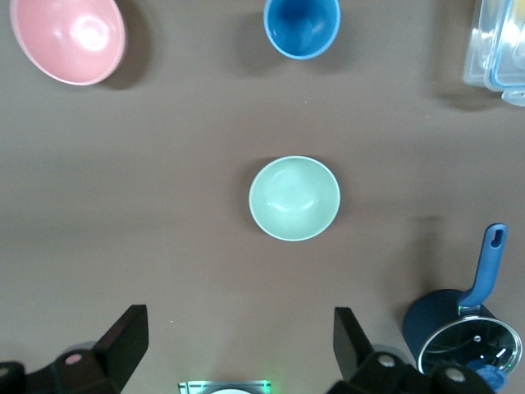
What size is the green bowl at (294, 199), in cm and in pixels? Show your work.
True size ≈ 13.9 cm
Opposite edges: (248, 198), (340, 198)
Size in pixels = 340 − 248 = 92 px
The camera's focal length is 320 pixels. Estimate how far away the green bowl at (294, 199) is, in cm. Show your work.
Depth = focal length × true size ÷ size in pixels = 320 × 13.9 ÷ 92 = 48.3 cm
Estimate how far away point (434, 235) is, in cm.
55.1
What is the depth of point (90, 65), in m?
0.441
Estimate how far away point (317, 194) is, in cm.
50.9
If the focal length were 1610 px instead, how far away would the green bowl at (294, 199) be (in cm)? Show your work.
Depth = focal length × true size ÷ size in pixels = 1610 × 13.9 ÷ 92 = 243.2 cm
